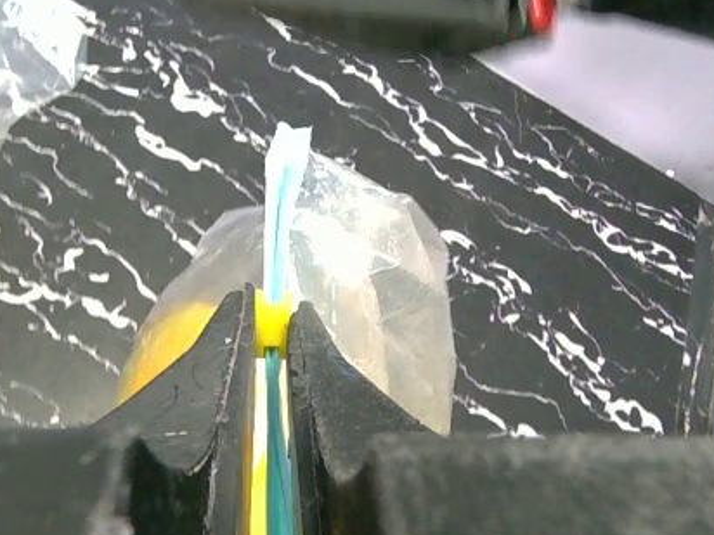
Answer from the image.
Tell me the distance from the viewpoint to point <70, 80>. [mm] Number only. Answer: 441
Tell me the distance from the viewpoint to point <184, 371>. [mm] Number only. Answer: 98
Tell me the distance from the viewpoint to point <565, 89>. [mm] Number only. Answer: 667
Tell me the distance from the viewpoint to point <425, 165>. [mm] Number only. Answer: 542
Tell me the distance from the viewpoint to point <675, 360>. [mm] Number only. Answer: 535
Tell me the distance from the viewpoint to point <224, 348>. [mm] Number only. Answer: 109
